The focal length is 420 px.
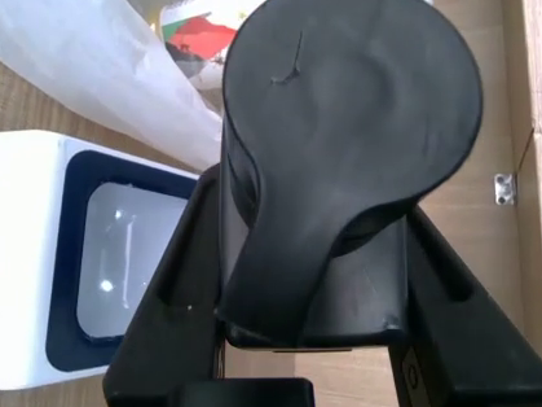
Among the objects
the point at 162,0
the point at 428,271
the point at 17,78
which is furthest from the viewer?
the point at 162,0

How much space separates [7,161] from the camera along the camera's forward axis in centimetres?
15.5

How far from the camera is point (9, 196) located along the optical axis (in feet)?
0.497

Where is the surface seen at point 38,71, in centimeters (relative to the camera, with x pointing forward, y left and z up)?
(17.8, 10.3, 5.8)

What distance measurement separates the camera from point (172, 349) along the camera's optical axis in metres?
0.074

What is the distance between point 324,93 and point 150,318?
0.171ft

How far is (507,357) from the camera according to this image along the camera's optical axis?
0.074 meters

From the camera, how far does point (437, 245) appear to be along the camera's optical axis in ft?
0.309

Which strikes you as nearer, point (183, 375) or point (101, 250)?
point (183, 375)

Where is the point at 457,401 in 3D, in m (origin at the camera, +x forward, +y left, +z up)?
(0.070, -0.030, -0.032)

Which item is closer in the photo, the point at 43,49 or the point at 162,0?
the point at 43,49

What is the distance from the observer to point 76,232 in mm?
155

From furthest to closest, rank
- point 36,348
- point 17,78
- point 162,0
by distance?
point 162,0, point 17,78, point 36,348

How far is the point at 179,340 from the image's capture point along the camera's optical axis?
7.6cm

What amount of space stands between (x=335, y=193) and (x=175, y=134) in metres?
0.161

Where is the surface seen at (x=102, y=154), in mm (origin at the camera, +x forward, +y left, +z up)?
(166, 69, 20)

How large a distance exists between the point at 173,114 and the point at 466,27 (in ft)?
1.178

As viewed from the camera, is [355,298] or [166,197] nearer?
[355,298]

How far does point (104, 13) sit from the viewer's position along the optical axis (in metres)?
0.153

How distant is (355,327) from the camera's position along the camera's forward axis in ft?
0.254

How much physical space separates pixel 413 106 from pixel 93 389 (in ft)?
0.771

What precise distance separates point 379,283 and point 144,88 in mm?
136

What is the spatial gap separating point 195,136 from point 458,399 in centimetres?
17.0
